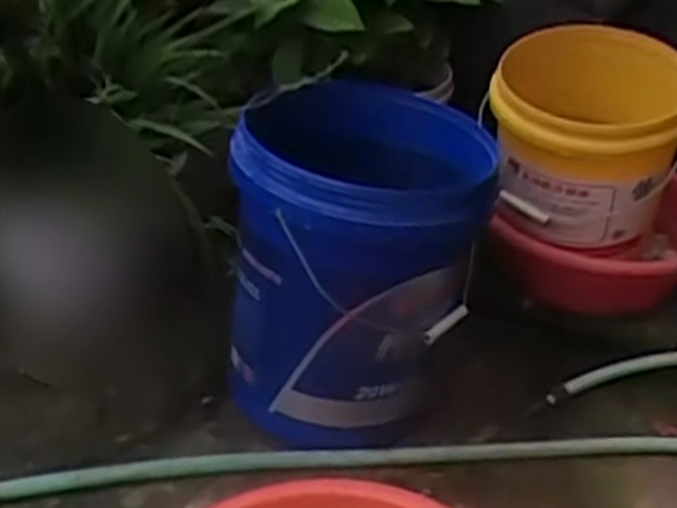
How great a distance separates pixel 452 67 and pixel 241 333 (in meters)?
0.606

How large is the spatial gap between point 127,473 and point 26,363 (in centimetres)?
23.9

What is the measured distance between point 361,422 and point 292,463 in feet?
0.315

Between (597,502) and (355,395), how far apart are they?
309 millimetres

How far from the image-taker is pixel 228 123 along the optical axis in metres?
1.188

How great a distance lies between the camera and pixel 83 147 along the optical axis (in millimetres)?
1083

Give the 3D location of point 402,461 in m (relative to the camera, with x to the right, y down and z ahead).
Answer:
(0.078, 0.253, 1.085)

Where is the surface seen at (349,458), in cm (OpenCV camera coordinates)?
(1.4, 24.8, 108.2)

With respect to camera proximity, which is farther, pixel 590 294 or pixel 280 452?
pixel 590 294

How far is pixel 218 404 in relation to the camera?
1.150 metres

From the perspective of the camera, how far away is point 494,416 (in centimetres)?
112.2

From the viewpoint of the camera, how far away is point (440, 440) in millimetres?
1109

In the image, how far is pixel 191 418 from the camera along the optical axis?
115.0 cm

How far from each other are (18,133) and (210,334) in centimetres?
34.5

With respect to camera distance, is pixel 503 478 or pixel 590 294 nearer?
pixel 503 478

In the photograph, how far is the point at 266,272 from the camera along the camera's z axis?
1.007 m

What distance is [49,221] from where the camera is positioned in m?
1.139

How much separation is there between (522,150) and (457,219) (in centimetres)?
25.4

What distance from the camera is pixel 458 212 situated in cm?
93.0

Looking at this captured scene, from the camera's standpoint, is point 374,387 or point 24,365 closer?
point 374,387

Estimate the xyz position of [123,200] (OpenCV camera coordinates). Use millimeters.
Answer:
(-265, -66, 1106)
